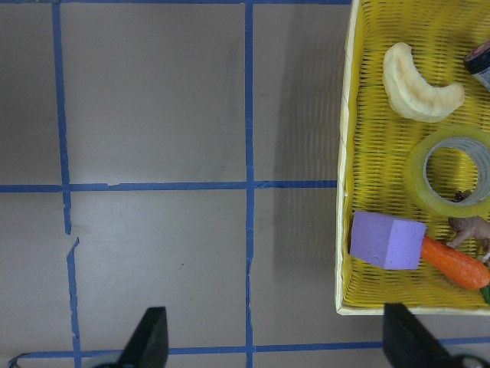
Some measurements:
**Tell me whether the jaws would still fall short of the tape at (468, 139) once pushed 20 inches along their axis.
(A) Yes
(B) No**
B

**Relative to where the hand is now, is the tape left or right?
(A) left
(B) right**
B

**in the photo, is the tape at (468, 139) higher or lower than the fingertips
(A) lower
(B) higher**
B

